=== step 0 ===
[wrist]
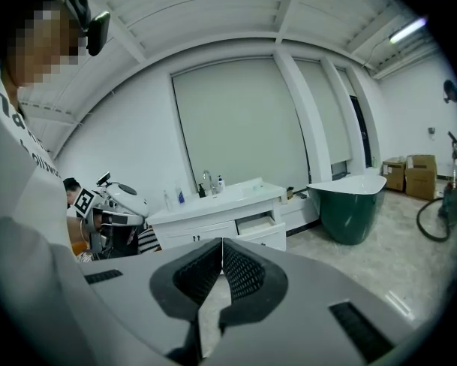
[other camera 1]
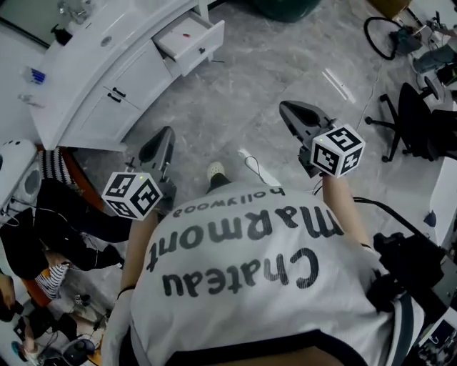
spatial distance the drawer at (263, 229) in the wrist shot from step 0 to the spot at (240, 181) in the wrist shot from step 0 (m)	0.8
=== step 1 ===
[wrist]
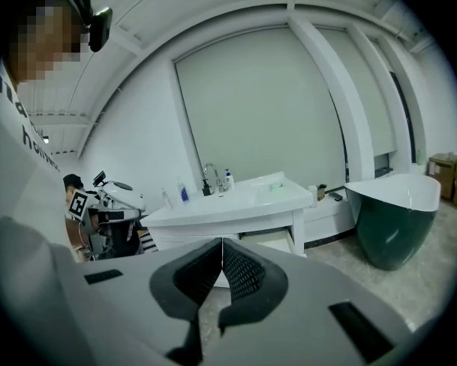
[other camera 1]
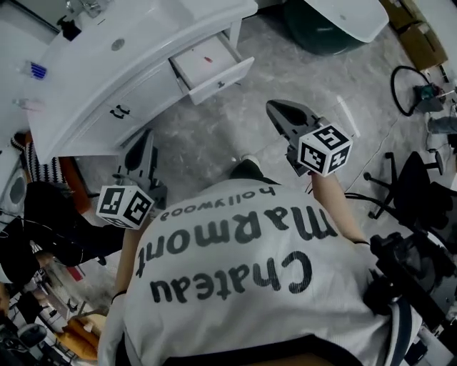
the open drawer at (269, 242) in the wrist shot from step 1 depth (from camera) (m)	0.5
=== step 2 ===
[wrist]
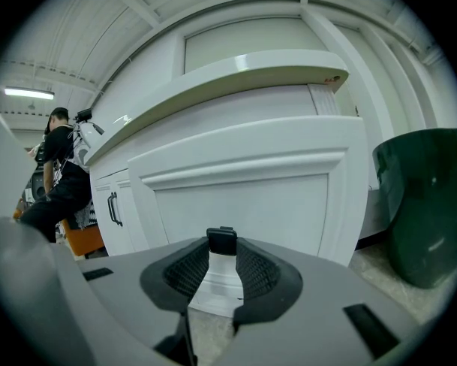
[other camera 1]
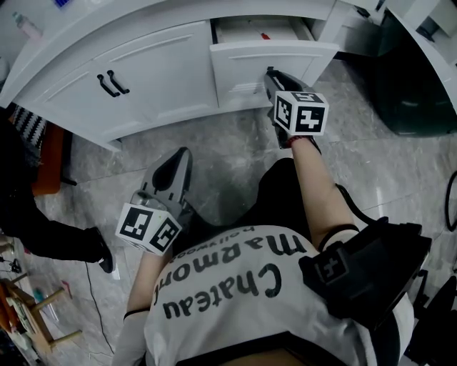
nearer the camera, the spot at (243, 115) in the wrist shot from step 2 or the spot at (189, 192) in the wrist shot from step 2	spot at (189, 192) in the wrist shot from step 2
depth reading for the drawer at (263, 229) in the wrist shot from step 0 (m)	0.6
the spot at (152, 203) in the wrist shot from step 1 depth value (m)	1.3
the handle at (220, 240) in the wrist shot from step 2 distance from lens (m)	0.1
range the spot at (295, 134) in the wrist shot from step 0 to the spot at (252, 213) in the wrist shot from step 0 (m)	1.3
